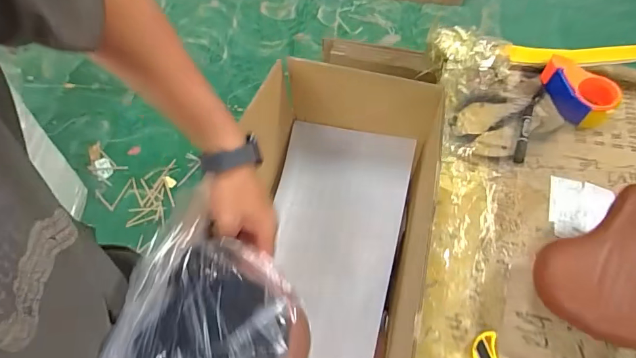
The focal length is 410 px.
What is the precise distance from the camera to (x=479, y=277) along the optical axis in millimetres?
694

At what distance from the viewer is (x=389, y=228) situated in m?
0.816

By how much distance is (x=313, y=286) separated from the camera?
31.32 inches

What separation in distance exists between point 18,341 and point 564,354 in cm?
70.6

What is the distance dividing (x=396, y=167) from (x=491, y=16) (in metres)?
1.756

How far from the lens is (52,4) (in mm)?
300

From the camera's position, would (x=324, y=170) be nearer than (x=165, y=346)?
No

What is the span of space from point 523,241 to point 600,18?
1913 millimetres

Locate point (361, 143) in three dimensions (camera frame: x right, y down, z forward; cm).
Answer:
(9.0, -7.5, 85.3)

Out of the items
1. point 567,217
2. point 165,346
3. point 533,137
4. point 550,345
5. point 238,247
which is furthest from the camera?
point 533,137

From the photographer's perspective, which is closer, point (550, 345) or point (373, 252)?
point (550, 345)

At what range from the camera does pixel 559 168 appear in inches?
31.18

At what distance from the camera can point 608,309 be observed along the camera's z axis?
575 millimetres

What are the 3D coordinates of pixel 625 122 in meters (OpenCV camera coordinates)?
(0.630, -0.117, 0.834)

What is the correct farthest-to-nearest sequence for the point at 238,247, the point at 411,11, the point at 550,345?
the point at 411,11 → the point at 550,345 → the point at 238,247

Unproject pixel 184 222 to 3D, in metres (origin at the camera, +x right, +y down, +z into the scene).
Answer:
(-0.160, 0.052, 0.489)

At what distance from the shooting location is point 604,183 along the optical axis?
2.514 ft

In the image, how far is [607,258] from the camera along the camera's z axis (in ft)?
1.941

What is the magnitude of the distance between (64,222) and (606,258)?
0.678 meters

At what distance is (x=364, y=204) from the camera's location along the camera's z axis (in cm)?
83.6

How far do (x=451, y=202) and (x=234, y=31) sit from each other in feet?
5.844

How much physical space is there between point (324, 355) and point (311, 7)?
183.0 cm

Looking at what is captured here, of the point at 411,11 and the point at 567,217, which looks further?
the point at 411,11
